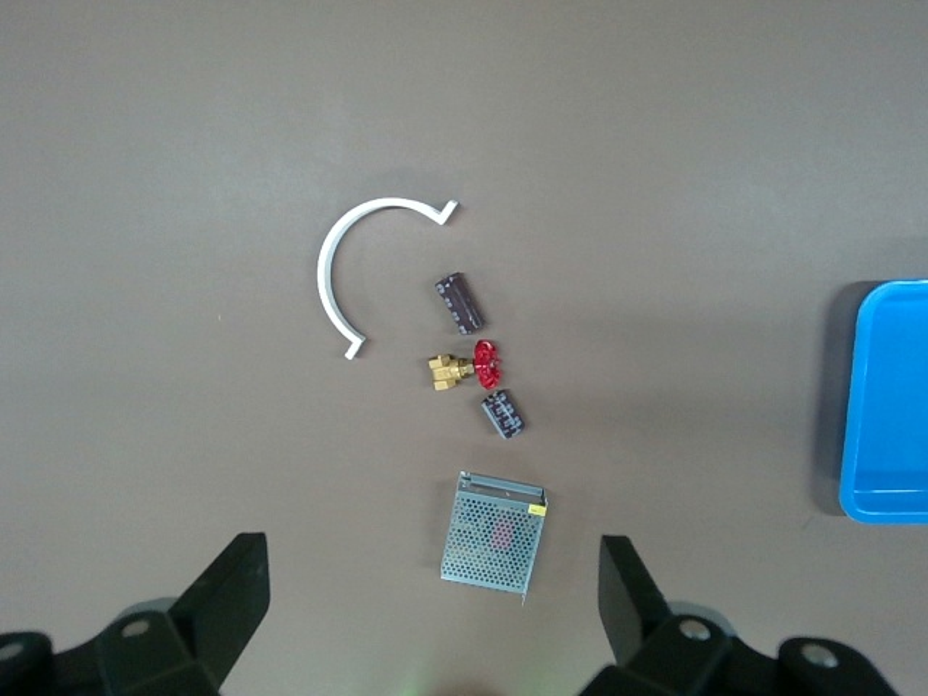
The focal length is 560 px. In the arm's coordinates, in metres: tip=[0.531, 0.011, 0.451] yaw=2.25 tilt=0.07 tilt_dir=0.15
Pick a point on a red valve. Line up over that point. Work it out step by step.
Red valve: pixel (485, 351)
Where the gripper would land: (473, 354)
Error right in the picture ≈ 0.011 m
Error up in the picture ≈ 0.003 m
Picture right, in the arm's axes = (cos(yaw), sin(yaw)) = (cos(2.25), sin(2.25)) = (-0.628, 0.778)
Picture up, in the arm's axes = (-sin(yaw), cos(yaw)) = (-0.778, -0.628)
Move = error right · picture right + error up · picture up = 0.011 · (-0.628, 0.778) + 0.003 · (-0.778, -0.628) = (-0.009, 0.007) m
New position = tip + move = (0.531, 0.011) + (-0.009, 0.007) = (0.522, 0.018) m
Distance to move = √((-0.009)² + 0.007²) = 0.011 m
Already lined up (within 0.02 m)? 0.011 < 0.02, so yes
